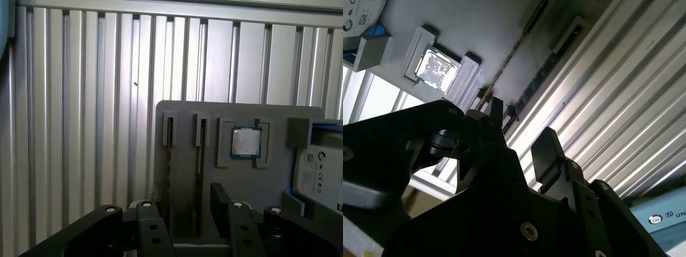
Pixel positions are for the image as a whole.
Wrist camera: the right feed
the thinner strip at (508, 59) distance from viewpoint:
8.8 inches
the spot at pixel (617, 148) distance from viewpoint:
11.0 inches
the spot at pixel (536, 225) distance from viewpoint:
2.5 inches
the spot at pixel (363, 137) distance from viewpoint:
2.8 inches
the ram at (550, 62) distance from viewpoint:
8.6 inches
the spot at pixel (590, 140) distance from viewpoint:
10.8 inches
